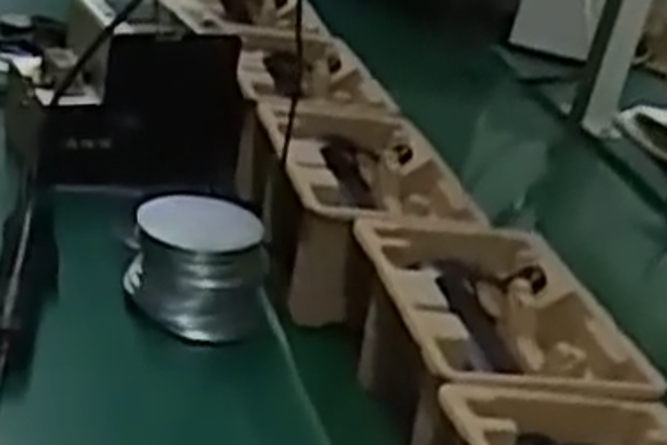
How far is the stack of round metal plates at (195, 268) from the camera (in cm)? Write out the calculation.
Opposite edges: (197, 193), (197, 342)
Physical size ≈ 11.5 cm
Size in the image = 342 − 193 = 149 px
Focal length ≈ 1240 px
Distance from the camera = focal length × physical size ÷ size in the image = 1240 × 11.5 ÷ 149 = 95.7 cm
